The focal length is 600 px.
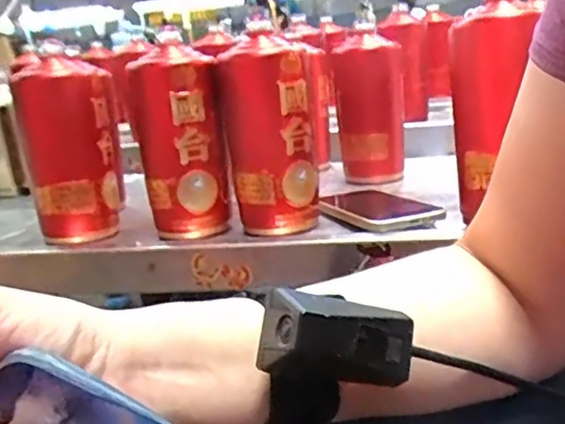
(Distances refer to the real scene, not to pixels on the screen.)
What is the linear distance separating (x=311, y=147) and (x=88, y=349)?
349 millimetres

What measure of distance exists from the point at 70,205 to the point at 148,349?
38.7cm

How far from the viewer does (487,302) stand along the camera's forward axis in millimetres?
311

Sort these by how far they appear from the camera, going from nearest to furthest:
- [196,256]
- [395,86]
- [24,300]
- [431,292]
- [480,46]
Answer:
[24,300] < [431,292] < [480,46] < [196,256] < [395,86]

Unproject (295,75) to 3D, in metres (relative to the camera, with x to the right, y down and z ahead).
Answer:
(0.011, -0.121, 0.529)

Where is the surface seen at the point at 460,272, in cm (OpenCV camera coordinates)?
(10.0, 3.4, 33.0)

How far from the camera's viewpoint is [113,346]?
23.6cm

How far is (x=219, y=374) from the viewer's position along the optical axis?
253 millimetres

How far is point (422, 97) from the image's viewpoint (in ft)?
3.318

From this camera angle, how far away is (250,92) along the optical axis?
0.572 metres

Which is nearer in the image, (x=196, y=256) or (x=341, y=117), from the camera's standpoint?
(x=196, y=256)

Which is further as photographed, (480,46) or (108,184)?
(108,184)

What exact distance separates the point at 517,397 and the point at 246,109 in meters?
0.362

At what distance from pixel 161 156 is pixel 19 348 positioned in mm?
393

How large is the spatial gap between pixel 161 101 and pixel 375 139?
0.269 meters

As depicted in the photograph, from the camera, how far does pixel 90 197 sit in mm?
604

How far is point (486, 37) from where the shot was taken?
465 mm

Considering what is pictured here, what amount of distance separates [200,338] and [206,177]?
0.318m

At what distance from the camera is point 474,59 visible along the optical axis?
47.4cm

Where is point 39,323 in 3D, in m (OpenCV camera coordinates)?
(-0.087, 0.040, 0.219)

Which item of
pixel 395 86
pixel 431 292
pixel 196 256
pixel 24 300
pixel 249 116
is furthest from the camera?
pixel 395 86

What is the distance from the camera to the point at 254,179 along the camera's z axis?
1.771 ft

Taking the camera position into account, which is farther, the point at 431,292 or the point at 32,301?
the point at 431,292
